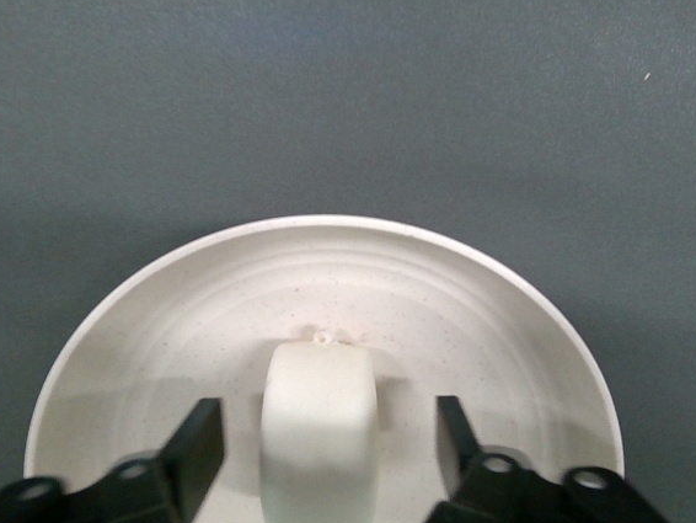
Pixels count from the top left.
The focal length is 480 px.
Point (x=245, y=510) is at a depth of 184 millimetres.
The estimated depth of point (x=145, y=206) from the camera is 168 millimetres.
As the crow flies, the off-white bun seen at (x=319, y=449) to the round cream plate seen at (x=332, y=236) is 66 millimetres.
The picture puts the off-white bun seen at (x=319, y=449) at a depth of 145 millimetres.
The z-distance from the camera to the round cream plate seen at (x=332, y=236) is 155 millimetres.
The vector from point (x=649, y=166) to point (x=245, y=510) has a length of 195 millimetres.
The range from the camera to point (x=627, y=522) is 90 millimetres.
